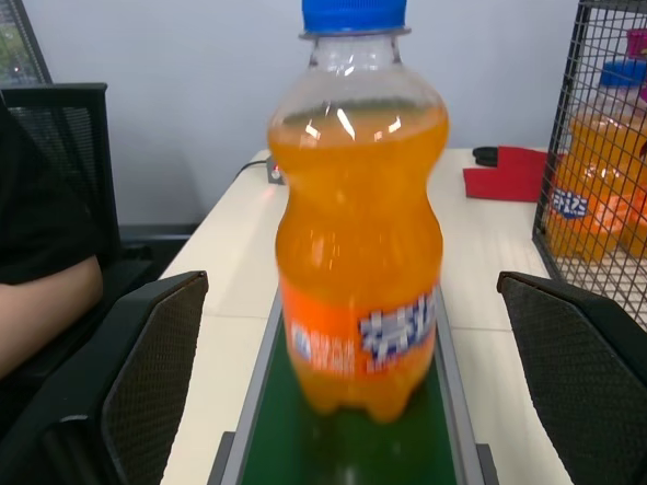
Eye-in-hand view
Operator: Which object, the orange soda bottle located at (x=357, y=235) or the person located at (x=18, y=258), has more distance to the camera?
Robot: the person
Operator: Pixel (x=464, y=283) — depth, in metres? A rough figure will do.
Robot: 0.36 m
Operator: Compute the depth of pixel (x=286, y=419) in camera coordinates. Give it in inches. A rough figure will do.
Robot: 7 in
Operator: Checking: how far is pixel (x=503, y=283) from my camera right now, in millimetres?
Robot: 103 mm
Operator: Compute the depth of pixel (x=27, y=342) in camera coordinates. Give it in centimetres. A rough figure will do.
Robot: 42 cm
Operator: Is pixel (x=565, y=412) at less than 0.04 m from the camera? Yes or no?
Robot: no
